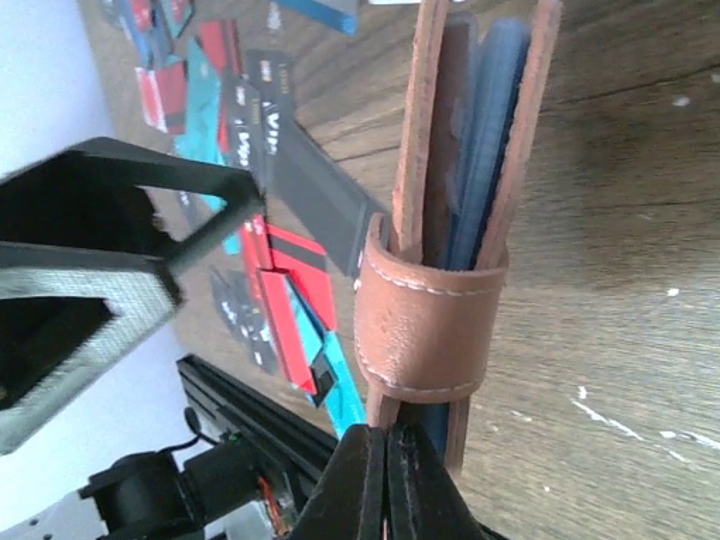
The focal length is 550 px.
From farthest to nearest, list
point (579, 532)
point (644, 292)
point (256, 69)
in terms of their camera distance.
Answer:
point (256, 69)
point (579, 532)
point (644, 292)

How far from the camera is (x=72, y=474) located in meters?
0.755

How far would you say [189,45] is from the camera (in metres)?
0.387

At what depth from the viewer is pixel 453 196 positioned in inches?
3.35

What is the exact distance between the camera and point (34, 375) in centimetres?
16.3

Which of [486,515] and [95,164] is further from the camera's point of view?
[486,515]

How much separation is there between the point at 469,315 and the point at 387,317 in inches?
0.49

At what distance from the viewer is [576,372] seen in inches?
7.11

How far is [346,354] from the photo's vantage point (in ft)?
1.061

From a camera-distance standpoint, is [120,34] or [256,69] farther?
[120,34]

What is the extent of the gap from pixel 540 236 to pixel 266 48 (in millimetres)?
194

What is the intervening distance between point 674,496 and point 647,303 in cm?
6.1

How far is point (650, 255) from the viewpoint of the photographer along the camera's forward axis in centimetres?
14.6

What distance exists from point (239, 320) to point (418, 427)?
41.2cm

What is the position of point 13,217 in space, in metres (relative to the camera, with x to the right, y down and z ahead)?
(-0.118, -0.018, 0.189)

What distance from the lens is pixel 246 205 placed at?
0.201 metres

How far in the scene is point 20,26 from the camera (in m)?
0.697

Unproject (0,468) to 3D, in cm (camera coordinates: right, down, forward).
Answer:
(-45.6, 25.3, 71.4)

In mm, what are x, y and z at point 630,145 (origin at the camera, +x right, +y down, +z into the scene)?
(71, -33, 142)

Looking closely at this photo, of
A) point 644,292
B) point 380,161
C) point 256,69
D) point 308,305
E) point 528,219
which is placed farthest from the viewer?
point 308,305

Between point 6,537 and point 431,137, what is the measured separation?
500mm

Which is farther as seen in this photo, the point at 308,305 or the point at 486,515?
the point at 308,305

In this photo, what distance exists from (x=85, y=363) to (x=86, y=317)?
0.54 inches
